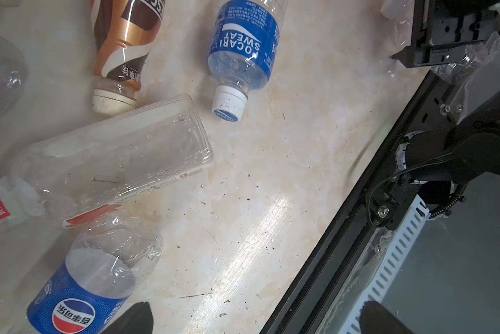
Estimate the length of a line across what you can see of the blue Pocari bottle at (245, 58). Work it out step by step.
Actual size ≈ 6.0 cm
Edge pixels: (208, 51), (273, 64)
Size in pixels = √((273 - 208)² + (64 - 51)²) = 66 px
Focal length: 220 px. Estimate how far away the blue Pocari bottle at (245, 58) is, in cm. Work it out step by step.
Depth = focal length · actual size / size in pixels = 220 · 6.0 / 66 = 20.0 cm
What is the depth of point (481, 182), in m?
0.376
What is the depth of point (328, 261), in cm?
28.8
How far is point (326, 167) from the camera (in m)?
0.289
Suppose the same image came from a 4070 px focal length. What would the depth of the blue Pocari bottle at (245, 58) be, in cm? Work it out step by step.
Depth = focal length · actual size / size in pixels = 4070 · 6.0 / 66 = 370.0 cm
